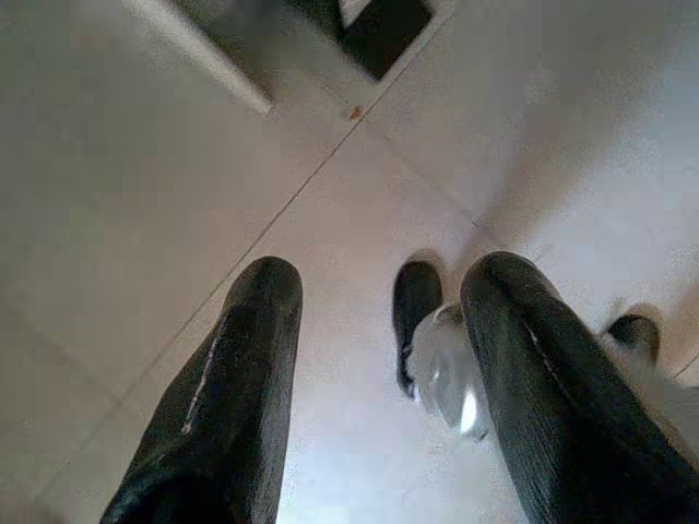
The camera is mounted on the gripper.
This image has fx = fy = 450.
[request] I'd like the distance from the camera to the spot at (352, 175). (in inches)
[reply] 24.2 in
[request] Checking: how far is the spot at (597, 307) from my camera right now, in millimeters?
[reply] 608 mm
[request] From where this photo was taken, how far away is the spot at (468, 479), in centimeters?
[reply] 63.7 cm
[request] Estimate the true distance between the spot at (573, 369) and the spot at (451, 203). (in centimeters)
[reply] 56.5 cm
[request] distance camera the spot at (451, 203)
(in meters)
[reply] 0.610 m
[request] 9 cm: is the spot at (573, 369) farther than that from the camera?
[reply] no
